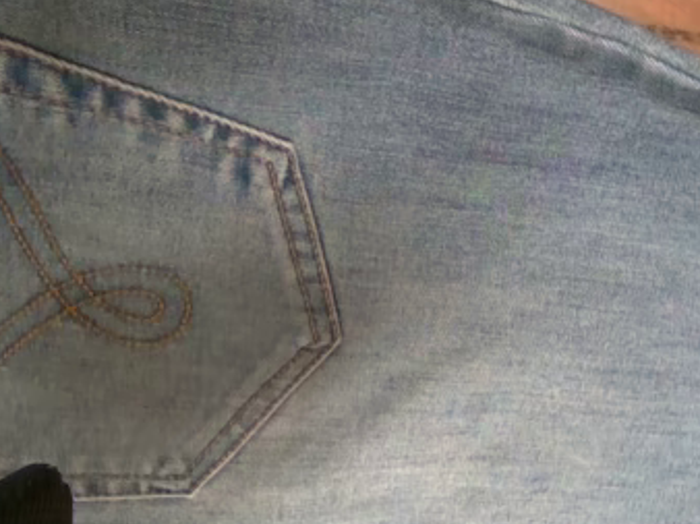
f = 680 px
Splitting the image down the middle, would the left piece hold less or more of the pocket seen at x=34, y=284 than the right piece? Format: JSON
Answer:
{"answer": "more"}
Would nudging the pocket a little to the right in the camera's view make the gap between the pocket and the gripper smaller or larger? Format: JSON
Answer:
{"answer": "smaller"}
